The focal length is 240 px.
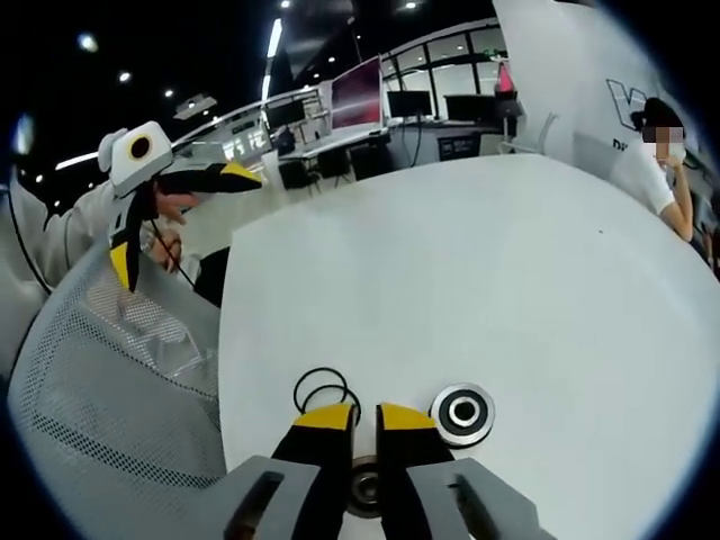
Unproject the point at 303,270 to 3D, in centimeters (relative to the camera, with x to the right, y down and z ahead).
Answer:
(-7.7, -2.0, 29.9)

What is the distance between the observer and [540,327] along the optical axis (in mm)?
168

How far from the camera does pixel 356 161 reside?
251.3cm

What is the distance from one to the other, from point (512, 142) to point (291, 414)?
251.1 centimetres

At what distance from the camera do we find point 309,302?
25.0cm

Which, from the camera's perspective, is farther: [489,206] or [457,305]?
[489,206]

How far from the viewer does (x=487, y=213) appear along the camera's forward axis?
33.2 centimetres

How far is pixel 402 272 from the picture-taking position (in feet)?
0.85

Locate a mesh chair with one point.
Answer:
[102,372]

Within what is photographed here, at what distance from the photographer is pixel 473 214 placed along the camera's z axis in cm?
33.6

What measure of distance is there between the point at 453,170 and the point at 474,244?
370 millimetres

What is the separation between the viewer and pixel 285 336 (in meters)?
0.22

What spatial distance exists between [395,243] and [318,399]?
0.703 ft

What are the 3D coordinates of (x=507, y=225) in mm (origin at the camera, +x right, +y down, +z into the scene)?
(214, -89, 297)

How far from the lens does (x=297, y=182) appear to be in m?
3.24

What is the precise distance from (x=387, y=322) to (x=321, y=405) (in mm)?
93

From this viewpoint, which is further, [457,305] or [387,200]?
[387,200]

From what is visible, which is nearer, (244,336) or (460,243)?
(244,336)

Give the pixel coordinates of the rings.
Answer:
[324,394]
